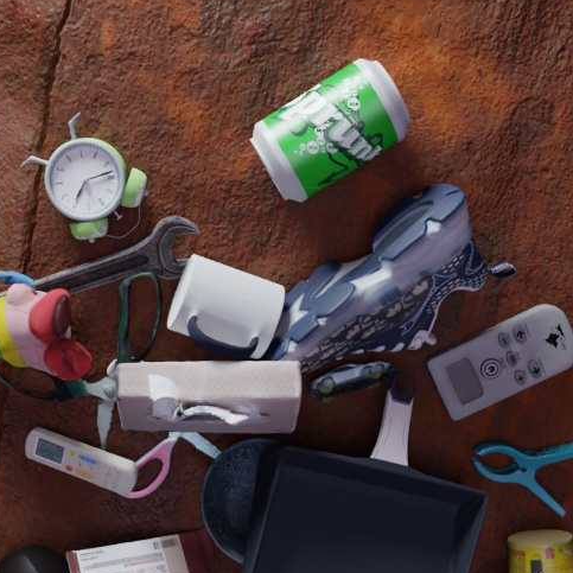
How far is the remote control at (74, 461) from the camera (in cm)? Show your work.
Edge pixels: (25, 441), (136, 481)
Actual span across the view ≈ 12.6 cm
Span in the image = √((136 - 25)² + (481 - 441)²) = 118 px
Focal length ≈ 1090 px
Depth = focal length × actual span / span in the image = 1090 × 12.6 / 118 = 116.4 cm
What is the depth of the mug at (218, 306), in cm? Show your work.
Edge pixels: (175, 292), (277, 329)
Actual span across the view ≈ 10.8 cm
Span in the image = √((277 - 175)² + (329 - 292)²) = 109 px
Depth = focal length × actual span / span in the image = 1090 × 10.8 / 109 = 108.0 cm
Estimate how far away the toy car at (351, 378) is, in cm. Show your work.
Edge pixels: (310, 391), (392, 367)
Actual span across the view ≈ 8.9 cm
Span in the image = √((392 - 310)² + (391 - 367)²) = 85 px
Depth = focal length × actual span / span in the image = 1090 × 8.9 / 85 = 114.1 cm
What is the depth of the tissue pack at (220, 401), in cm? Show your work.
Edge pixels: (116, 397), (301, 397)
Actual span across the view ≈ 18.3 cm
Span in the image = 301 - 116 = 185 px
Depth = focal length × actual span / span in the image = 1090 × 18.3 / 185 = 107.8 cm
